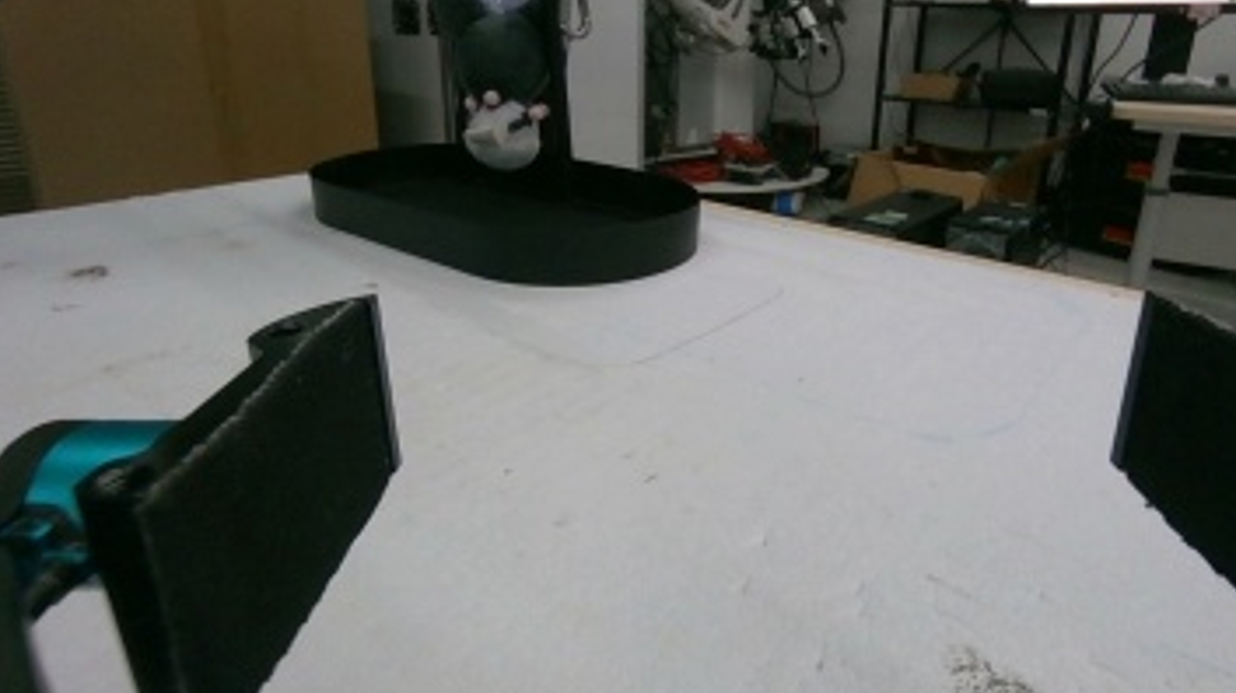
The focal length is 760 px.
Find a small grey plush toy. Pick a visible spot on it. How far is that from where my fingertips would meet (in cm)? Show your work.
Where the fingertips would meet: at (731, 351), depth ~ 11.2 cm
Small grey plush toy: at (495, 29), depth ~ 48.4 cm
Forward = object depth - fingertip depth = 48.4 - 11.2 = 37.2 cm
Right of the fingertips ~ -12.1 cm
Down from the fingertips ~ -17.8 cm
Total distance = sqrt(forward**2 + right**2 + down**2) = sqrt(37.2**2 + (-12.1)**2 + (-17.8)**2) = 43.0 cm
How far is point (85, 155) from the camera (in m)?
1.773
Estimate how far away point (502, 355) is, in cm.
31.5
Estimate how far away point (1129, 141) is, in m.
2.460
